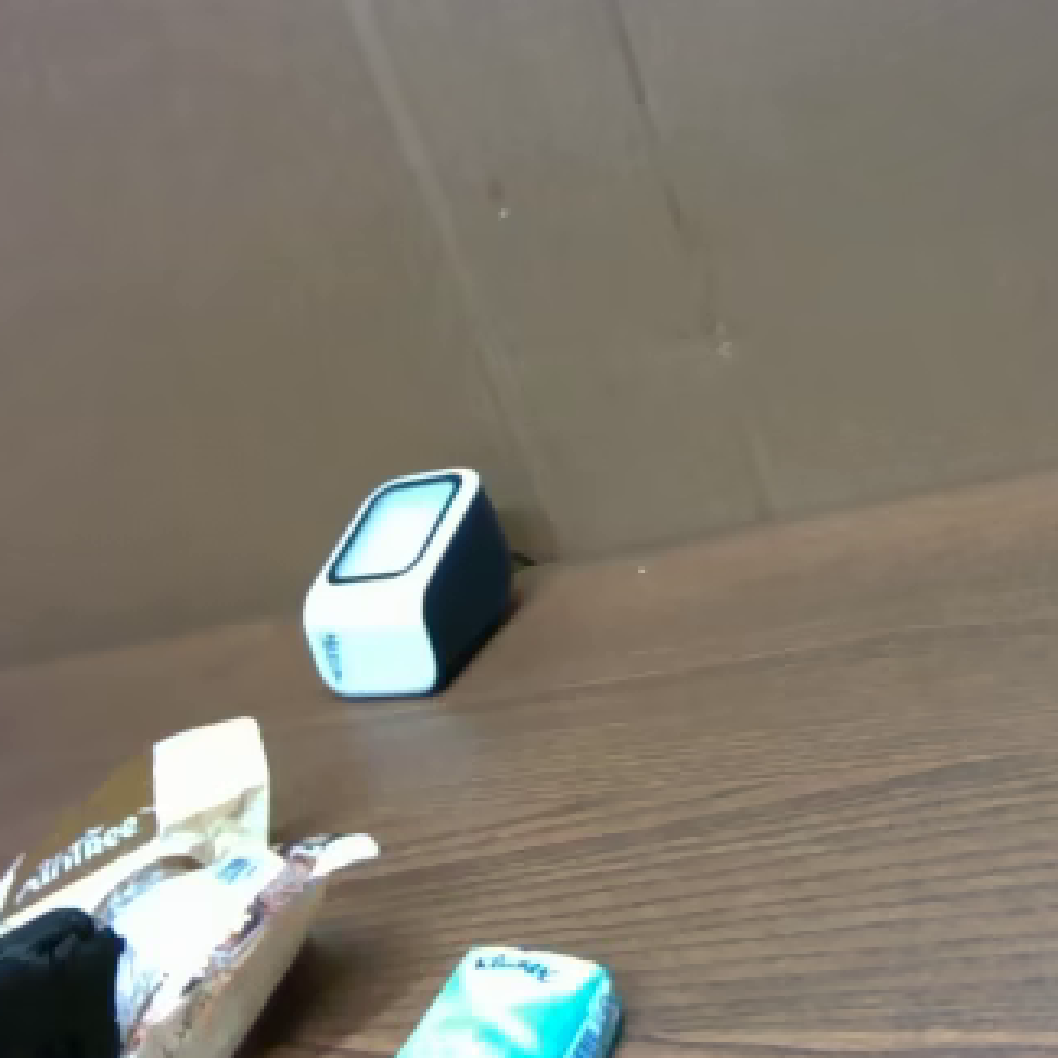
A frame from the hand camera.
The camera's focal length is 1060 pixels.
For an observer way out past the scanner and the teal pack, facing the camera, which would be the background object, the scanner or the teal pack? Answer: the teal pack
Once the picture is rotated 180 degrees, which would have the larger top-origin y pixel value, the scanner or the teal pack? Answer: the scanner
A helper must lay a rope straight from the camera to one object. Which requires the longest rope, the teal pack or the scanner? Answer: the scanner
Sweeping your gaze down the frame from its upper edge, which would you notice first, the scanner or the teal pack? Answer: the scanner
